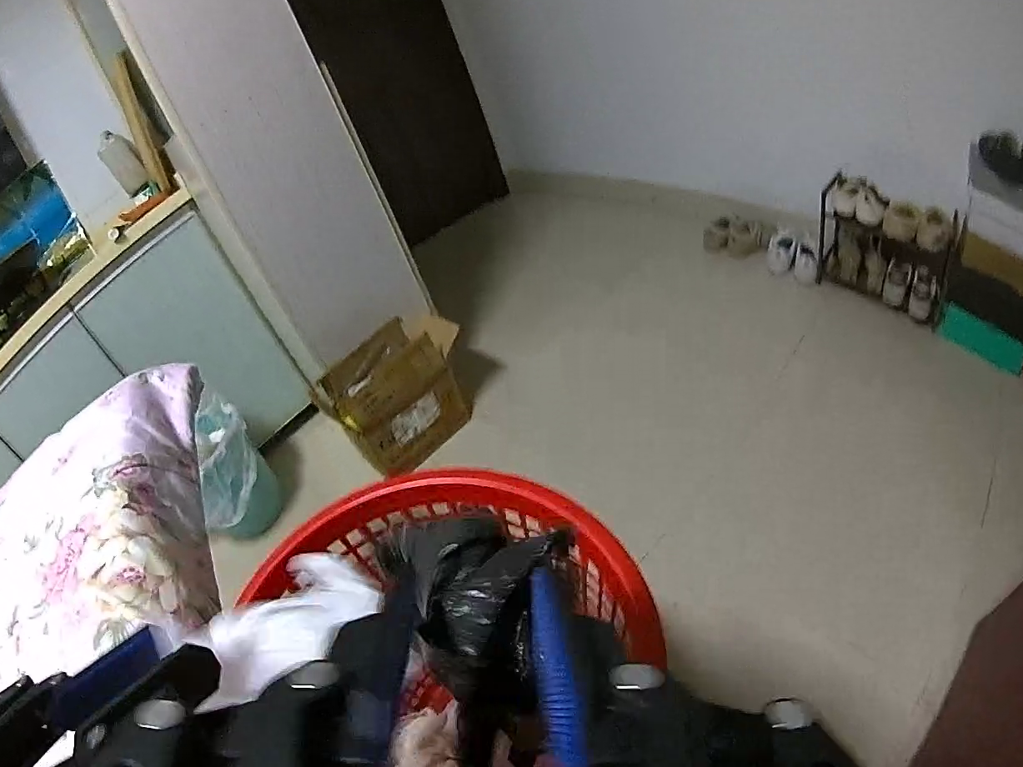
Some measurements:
Q: Which border of the frame, right or left, lies nearest the pink floral quilted cloth @ (x=88, y=546)?
A: left
Q: If this picture were projected onto a translucent screen, which side would the shoe rack @ (x=834, y=229) be on for someone watching from behind it: right or left?
A: left
